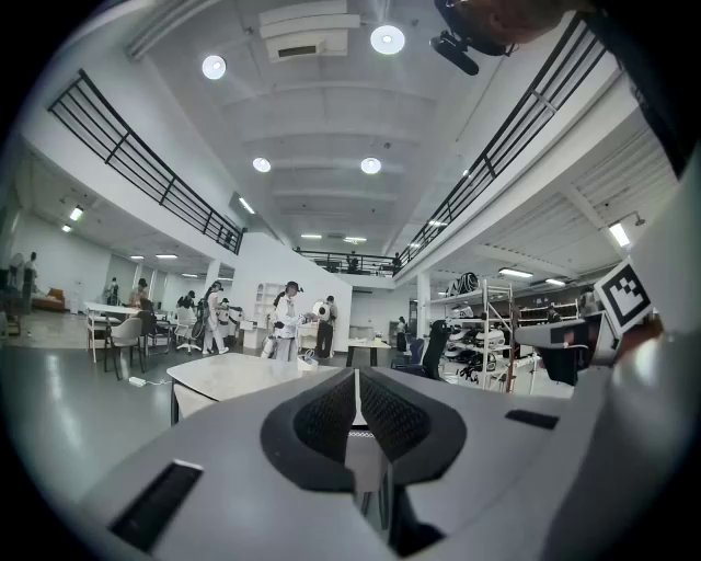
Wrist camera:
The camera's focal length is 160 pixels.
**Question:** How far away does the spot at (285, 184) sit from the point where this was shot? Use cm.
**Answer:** 534.0 centimeters

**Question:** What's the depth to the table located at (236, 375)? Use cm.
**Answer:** 75.7 centimeters

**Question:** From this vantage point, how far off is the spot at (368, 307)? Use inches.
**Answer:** 227.1 inches

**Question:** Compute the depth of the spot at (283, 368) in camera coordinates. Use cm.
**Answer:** 98.9 centimeters

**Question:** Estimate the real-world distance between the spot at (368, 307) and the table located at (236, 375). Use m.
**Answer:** 5.160 meters

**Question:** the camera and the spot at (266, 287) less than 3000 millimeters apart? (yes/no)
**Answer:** no

